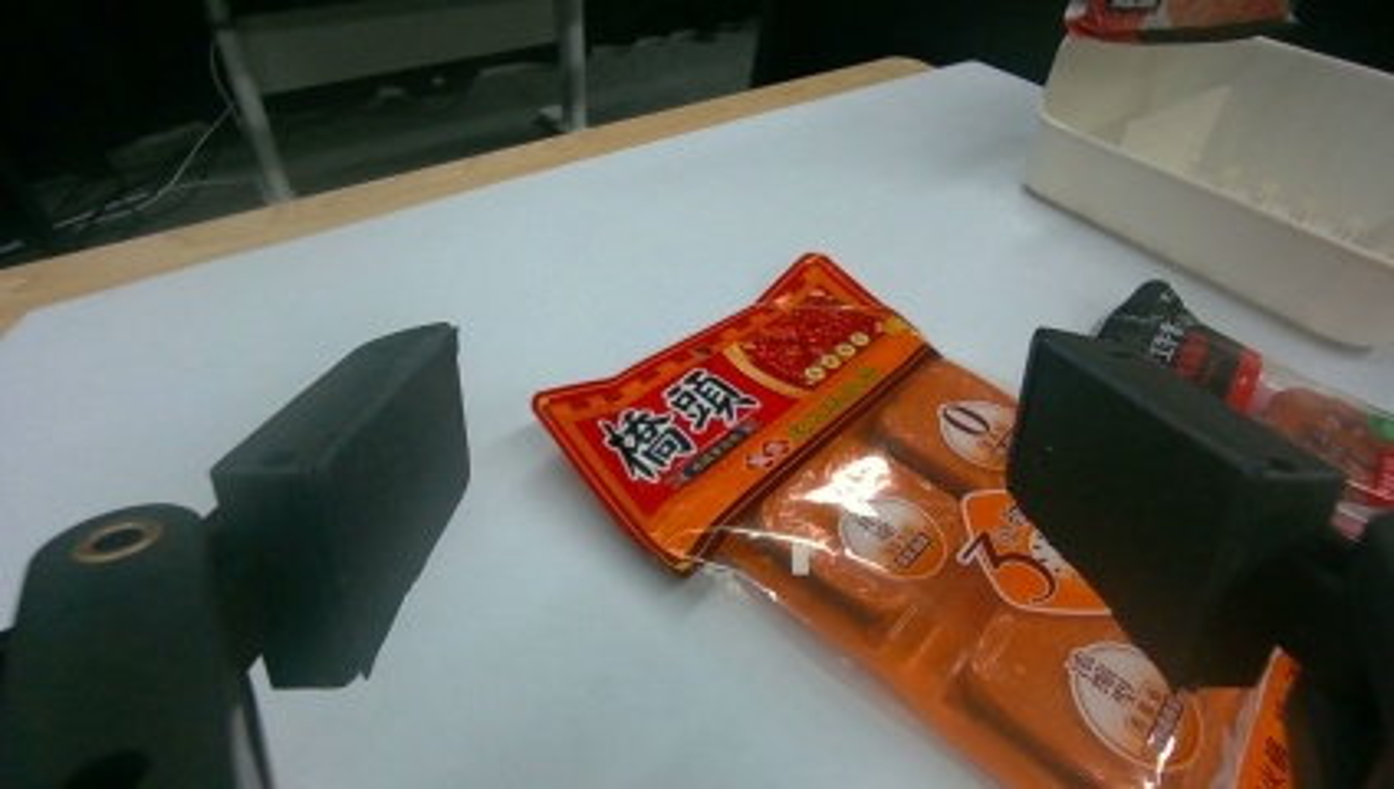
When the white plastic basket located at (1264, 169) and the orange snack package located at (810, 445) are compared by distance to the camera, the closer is the orange snack package.
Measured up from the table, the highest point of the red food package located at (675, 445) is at 2.1 cm.
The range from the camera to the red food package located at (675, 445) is 27.2 cm.
